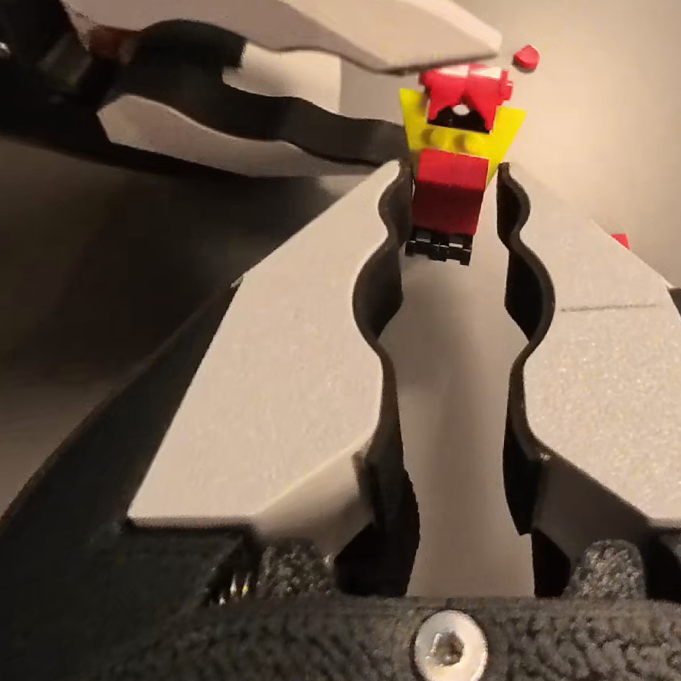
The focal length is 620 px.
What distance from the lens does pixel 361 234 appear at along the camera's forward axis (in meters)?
0.107

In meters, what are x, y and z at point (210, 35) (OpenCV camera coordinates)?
(-0.036, -0.089, 0.172)

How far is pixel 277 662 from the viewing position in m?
0.057

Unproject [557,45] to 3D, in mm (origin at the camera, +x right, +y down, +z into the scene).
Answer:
(80, -110, 199)

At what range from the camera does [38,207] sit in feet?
0.653

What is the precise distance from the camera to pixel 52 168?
0.666ft

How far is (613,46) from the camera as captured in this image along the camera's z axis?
197 mm

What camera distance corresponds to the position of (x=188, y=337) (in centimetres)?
9.4

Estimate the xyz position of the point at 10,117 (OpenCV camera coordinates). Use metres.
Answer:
(-0.089, -0.065, 0.182)

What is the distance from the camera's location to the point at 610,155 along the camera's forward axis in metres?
0.184

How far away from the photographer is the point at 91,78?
0.558 ft

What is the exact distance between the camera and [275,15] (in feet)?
0.395
